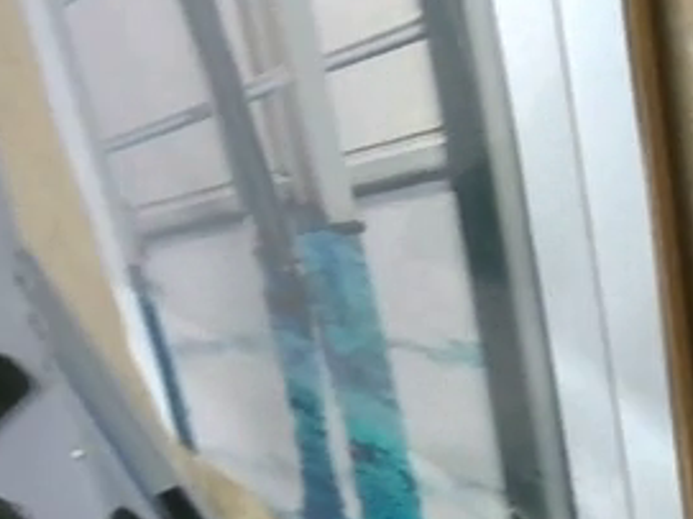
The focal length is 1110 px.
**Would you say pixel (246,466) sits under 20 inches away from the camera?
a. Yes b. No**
a.

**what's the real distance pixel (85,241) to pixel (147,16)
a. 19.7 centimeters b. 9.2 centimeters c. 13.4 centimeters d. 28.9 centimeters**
a.

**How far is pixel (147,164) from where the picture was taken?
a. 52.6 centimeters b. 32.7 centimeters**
b.

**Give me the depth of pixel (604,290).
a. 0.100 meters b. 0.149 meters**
b.

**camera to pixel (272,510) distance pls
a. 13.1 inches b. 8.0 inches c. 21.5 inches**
a.

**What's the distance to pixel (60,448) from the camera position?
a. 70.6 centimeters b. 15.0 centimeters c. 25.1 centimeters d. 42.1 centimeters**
a.

